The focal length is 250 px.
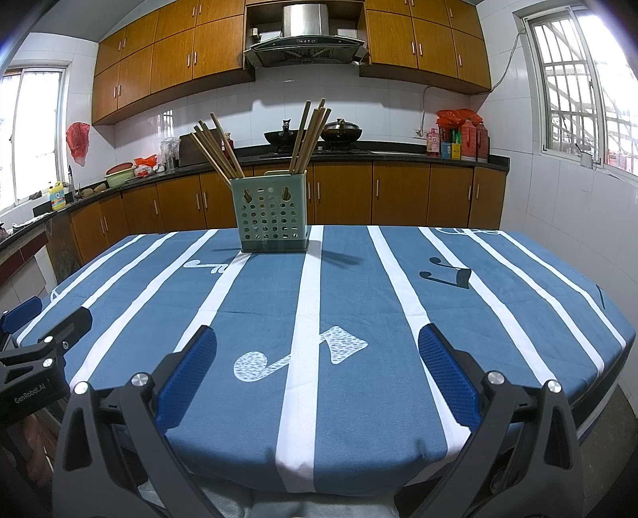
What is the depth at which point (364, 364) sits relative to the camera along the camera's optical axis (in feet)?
0.715

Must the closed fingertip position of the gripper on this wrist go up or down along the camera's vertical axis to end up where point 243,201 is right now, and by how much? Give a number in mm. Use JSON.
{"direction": "up", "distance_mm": 141}

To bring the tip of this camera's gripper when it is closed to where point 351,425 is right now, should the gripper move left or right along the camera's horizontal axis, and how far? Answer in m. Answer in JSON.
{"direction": "right", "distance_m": 0.026}

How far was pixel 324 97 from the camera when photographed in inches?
68.46

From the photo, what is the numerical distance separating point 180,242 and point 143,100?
75.65 inches

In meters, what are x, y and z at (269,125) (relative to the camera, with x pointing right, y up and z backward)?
(-0.410, 1.134, -1.825)

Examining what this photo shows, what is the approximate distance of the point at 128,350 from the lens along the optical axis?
21.4 centimetres

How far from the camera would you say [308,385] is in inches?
7.80

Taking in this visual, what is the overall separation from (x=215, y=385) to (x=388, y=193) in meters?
1.576

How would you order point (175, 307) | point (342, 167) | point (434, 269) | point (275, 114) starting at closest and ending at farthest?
1. point (175, 307)
2. point (434, 269)
3. point (342, 167)
4. point (275, 114)

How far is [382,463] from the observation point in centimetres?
12.6

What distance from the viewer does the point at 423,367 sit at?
20.7 cm

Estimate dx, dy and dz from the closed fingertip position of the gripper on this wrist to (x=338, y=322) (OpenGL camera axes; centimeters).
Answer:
(2.3, -3.6, -14.7)

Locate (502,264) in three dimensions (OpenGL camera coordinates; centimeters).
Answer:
(37.0, -1.0, -38.9)

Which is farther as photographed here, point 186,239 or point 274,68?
point 274,68

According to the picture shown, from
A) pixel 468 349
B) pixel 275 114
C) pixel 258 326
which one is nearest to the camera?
pixel 468 349

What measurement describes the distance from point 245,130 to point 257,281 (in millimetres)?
1933

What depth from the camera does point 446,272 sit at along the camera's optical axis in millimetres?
371

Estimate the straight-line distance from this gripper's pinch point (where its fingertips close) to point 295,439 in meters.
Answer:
0.103

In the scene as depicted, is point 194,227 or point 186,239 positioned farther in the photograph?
point 194,227

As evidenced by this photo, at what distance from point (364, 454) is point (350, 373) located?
0.083 m

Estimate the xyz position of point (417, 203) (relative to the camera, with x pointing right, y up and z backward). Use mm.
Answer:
(694, 394, -1583)

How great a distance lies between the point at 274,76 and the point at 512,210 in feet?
7.402

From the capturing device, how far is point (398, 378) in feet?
0.651

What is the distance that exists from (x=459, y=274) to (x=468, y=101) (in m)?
2.410

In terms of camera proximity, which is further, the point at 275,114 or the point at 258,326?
the point at 275,114

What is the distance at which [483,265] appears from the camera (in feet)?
1.274
